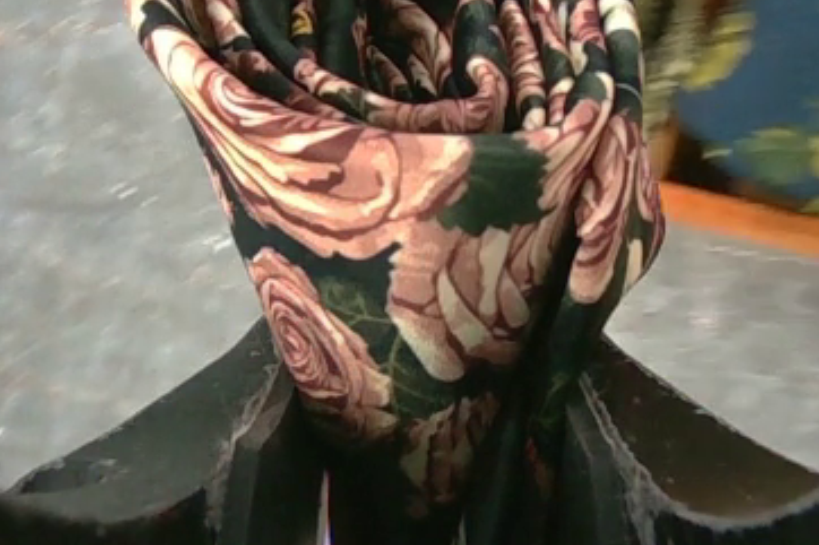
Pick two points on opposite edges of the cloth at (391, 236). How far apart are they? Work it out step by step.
True size ≈ 4.0 cm
Edge pixels: (253, 282), (647, 153)
Size in pixels = √((647 − 253)² + (282 − 153)²) = 415 px
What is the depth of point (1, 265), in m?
0.477
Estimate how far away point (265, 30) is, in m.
0.095
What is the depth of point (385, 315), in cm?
8.9
